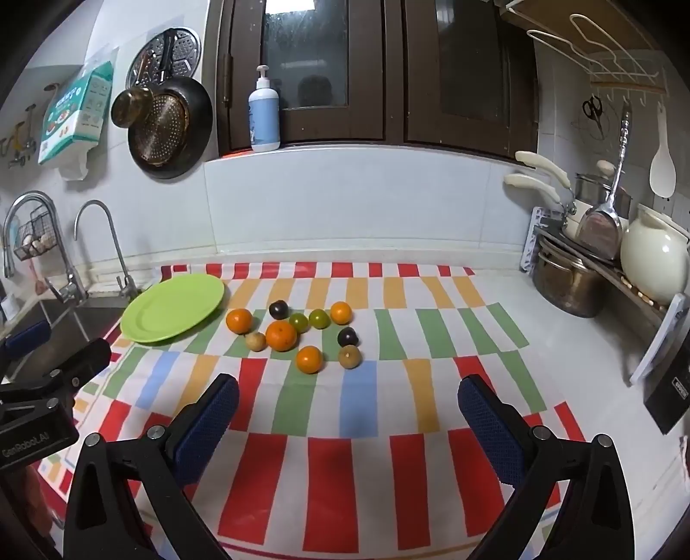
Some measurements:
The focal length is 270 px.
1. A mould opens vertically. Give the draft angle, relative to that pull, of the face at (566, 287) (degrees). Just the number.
4
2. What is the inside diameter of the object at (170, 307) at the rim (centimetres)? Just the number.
19
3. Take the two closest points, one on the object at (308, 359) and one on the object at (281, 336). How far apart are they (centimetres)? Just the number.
3
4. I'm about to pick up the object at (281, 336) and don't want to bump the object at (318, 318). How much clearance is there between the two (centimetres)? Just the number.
4
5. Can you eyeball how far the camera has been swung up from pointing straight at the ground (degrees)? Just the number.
62
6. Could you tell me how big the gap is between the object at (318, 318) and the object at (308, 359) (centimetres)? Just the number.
7
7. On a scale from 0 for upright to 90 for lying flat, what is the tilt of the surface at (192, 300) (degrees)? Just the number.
86
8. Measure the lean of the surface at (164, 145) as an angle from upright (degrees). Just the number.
6
